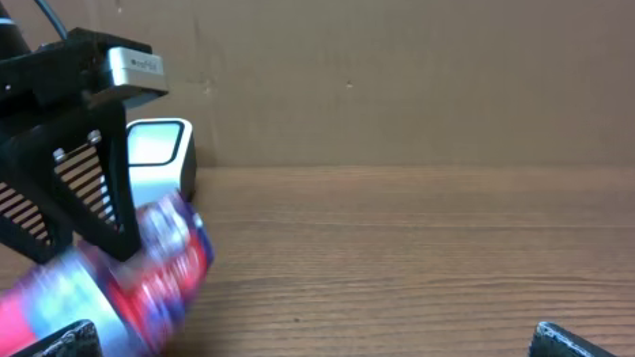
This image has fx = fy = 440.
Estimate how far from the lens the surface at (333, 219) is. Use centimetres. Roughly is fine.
51 cm

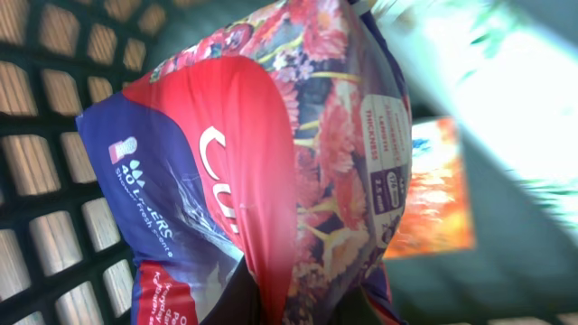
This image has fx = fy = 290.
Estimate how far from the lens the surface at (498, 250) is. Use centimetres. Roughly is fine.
18 cm

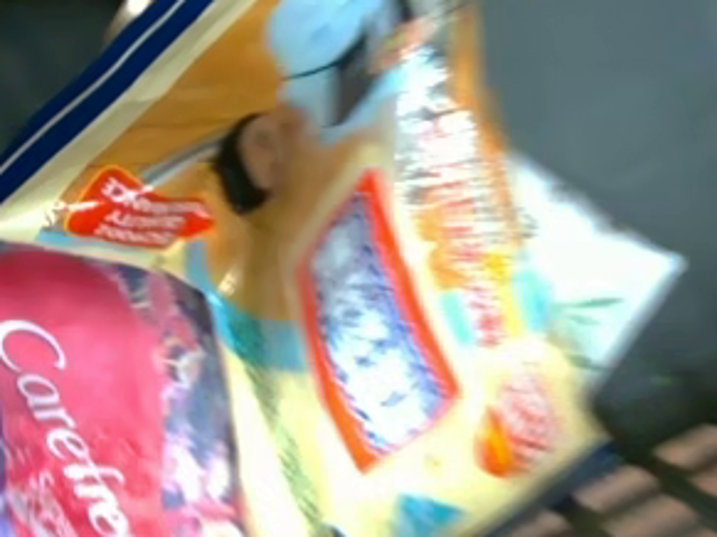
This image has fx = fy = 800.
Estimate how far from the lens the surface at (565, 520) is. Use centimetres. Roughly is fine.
29 cm

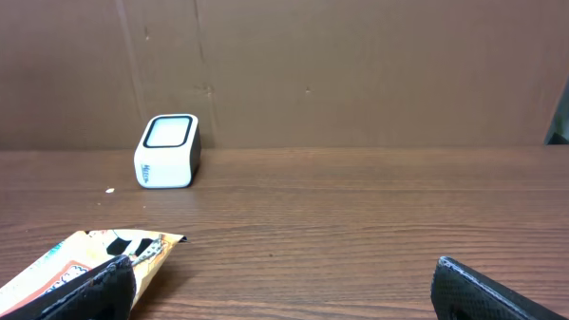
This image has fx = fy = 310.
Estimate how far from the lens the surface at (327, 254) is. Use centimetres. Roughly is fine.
36 cm

